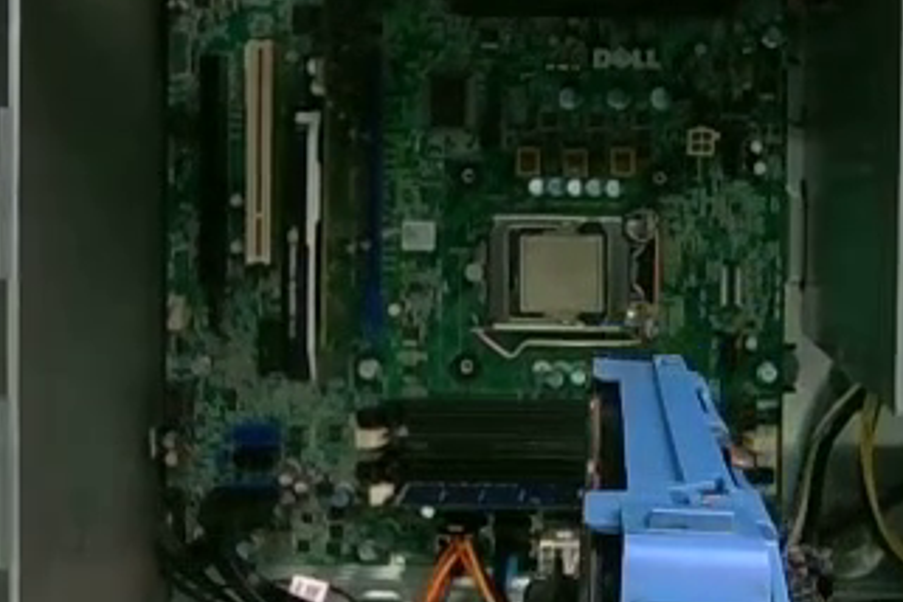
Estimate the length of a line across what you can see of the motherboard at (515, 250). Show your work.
Actual span ~ 24.1 cm
Edges: (169, 247), (785, 254)
Apparent span = sqrt((785 - 169)**2 + (254 - 247)**2) = 616 px
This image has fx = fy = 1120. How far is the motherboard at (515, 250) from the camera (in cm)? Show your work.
Distance = focal length * actual span / apparent span = 1120 * 24.1 / 616 = 43.8 cm
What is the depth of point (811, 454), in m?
0.44
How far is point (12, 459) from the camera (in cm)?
28.7
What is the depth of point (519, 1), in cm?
34.8
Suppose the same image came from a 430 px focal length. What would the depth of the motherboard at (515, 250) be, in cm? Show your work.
Distance = focal length * actual span / apparent span = 430 * 24.1 / 616 = 16.8 cm
